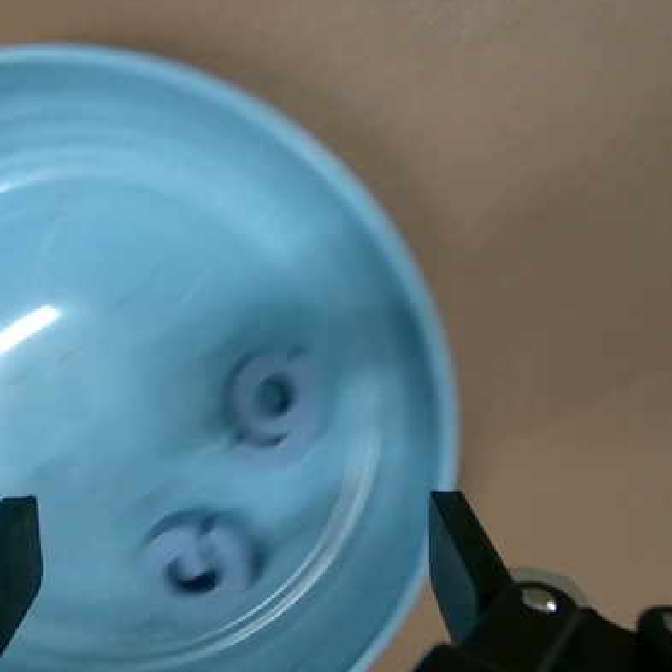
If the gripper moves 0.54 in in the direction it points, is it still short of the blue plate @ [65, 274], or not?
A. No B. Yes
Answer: B.
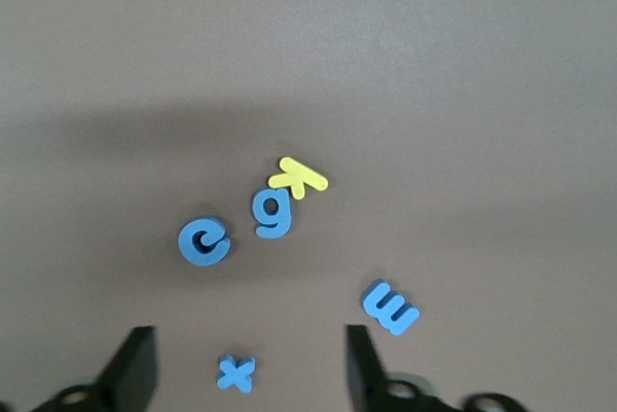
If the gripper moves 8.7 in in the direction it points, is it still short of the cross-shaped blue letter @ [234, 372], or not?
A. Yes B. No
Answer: B.
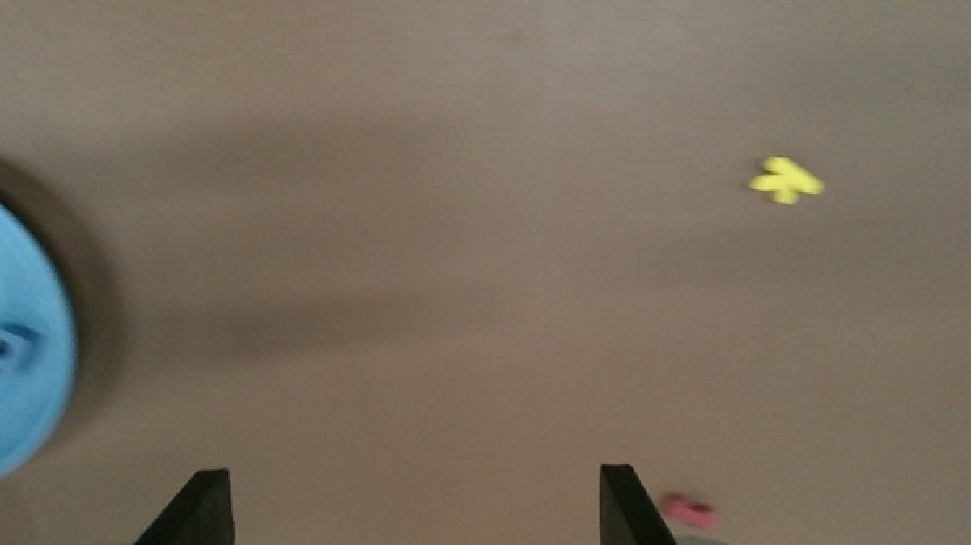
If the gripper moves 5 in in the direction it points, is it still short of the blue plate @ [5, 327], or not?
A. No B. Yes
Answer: B.
